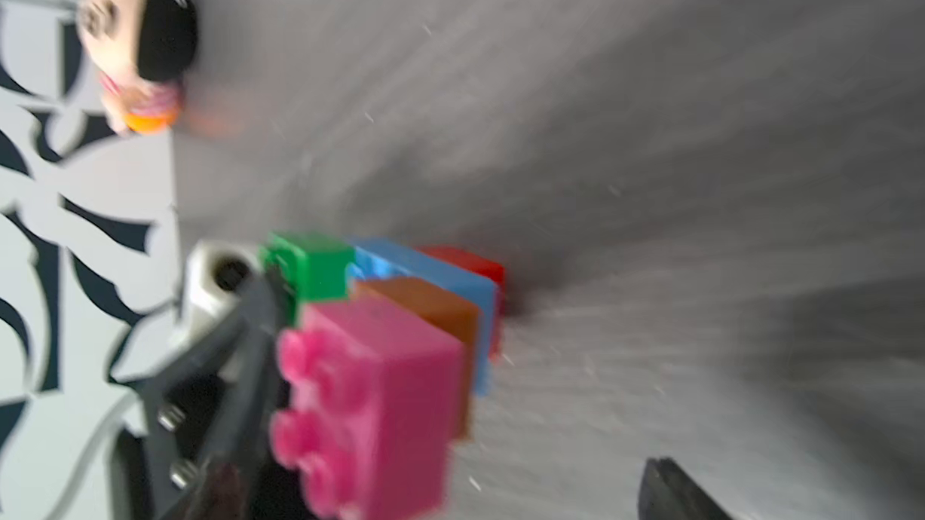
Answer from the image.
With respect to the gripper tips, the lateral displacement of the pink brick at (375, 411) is 1.4 cm to the left.
